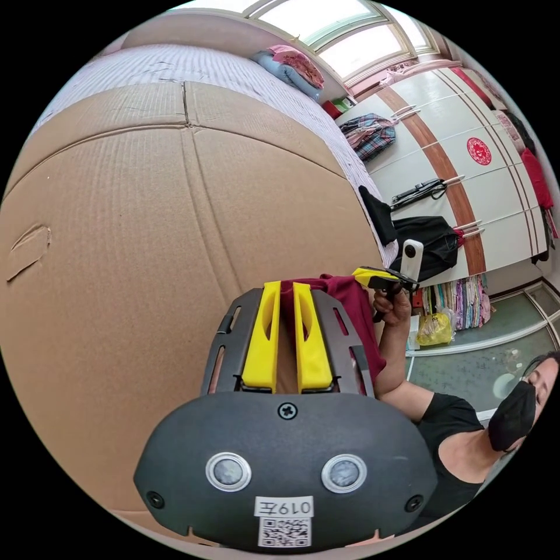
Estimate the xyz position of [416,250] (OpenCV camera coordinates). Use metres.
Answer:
(0.330, -0.084, 0.324)

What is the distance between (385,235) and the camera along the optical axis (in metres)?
0.900

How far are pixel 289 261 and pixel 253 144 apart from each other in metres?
0.330

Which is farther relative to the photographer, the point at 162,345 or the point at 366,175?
the point at 366,175

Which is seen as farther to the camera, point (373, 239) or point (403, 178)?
point (403, 178)

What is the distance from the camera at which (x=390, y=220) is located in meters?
1.110

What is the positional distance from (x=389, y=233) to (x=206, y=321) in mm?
1223

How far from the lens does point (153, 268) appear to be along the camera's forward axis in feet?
0.536

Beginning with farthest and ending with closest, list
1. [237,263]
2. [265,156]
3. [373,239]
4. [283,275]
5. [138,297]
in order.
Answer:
1. [373,239]
2. [265,156]
3. [283,275]
4. [237,263]
5. [138,297]

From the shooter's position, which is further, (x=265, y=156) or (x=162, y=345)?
(x=265, y=156)

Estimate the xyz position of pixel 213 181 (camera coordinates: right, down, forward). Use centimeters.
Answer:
(-12.2, -17.9, 24.0)

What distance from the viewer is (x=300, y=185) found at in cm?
40.9

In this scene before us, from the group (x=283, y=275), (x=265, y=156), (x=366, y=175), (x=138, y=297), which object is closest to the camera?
(x=138, y=297)

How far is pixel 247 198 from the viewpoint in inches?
11.07

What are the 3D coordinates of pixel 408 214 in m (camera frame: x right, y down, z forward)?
(1.811, -0.998, 1.840)

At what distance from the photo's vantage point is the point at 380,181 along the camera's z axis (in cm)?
194.8

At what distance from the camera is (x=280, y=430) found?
43mm

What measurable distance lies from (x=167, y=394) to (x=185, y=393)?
22 mm

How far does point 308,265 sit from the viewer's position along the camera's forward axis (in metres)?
0.345

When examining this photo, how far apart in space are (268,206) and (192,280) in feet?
0.691

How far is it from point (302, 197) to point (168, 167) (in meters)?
0.320

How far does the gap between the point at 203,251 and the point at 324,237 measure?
31.1 centimetres

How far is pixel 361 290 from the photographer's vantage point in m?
0.394
